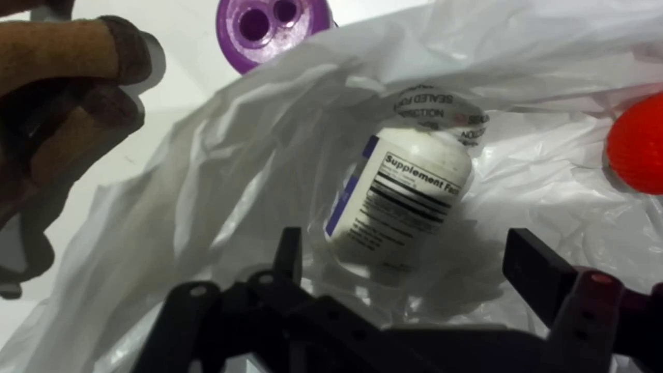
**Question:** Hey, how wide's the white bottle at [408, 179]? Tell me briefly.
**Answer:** 0.043 m wide.

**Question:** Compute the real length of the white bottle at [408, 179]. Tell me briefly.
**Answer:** 0.065 m end to end.

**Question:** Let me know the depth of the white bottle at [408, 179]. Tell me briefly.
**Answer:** Approximately 0.149 m.

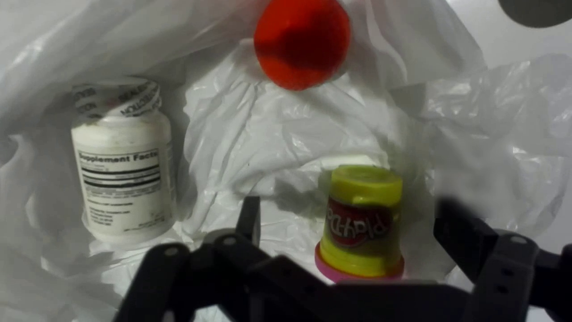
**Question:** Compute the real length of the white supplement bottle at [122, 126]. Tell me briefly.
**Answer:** 0.082 m end to end.

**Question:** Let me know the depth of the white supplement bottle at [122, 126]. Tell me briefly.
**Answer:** Approximately 0.153 m.

